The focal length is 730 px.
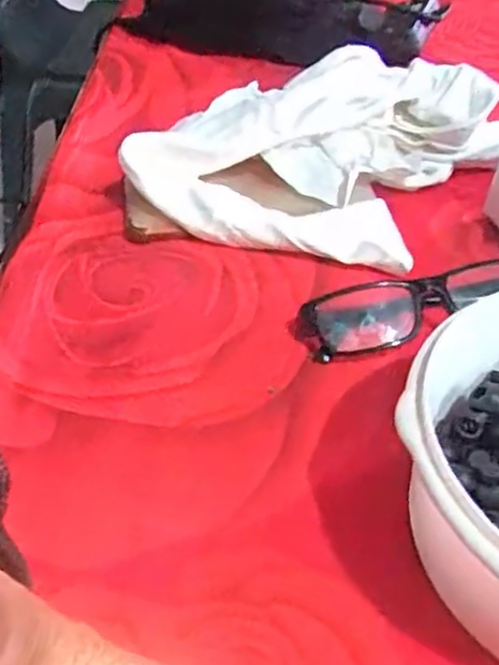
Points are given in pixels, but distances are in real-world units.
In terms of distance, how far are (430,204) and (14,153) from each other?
73.4 cm

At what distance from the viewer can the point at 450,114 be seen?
48.4cm

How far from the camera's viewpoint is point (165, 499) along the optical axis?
0.326 m

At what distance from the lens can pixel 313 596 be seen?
29.4 centimetres

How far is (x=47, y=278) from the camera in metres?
0.418

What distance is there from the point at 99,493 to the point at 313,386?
0.393ft

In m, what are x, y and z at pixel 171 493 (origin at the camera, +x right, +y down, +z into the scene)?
(-0.035, 0.072, 0.327)

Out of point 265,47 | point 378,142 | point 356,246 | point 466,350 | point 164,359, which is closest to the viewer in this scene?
point 466,350

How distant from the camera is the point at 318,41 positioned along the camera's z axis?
26.10 inches

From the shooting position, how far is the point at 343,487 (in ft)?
1.089

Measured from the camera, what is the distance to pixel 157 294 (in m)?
0.417

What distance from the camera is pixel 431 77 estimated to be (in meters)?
0.506

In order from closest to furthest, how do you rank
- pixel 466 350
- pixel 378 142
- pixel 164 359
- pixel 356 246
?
1. pixel 466 350
2. pixel 164 359
3. pixel 356 246
4. pixel 378 142

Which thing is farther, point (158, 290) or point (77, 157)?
point (77, 157)

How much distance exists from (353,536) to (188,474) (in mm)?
78

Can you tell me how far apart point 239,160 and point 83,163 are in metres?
0.113

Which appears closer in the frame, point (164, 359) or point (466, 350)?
point (466, 350)

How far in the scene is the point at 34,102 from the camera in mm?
1008

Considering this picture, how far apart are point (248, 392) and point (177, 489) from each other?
66 millimetres

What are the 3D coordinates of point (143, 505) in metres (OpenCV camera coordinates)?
(-0.047, 0.076, 0.323)

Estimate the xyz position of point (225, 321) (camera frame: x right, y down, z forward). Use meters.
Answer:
(-0.014, -0.007, 0.407)

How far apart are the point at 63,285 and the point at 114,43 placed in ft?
1.129

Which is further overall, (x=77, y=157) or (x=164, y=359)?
(x=77, y=157)
